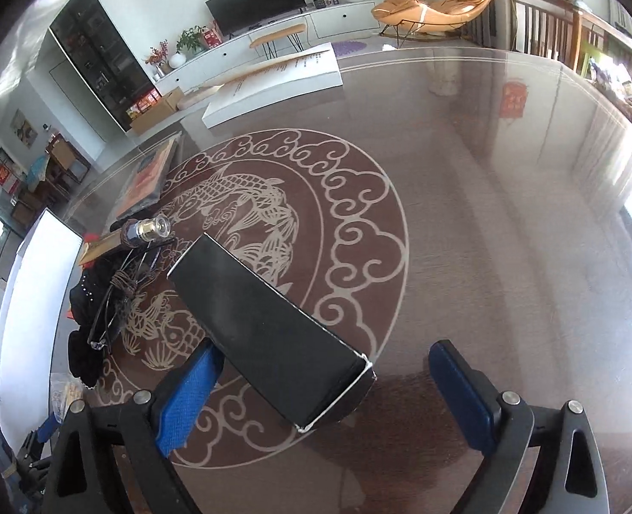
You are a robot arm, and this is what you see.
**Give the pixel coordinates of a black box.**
(268, 329)

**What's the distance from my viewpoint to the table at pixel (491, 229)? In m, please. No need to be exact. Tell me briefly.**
Estimated at 0.14 m.

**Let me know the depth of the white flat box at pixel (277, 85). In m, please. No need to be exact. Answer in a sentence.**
It's roughly 0.29 m from the lens.

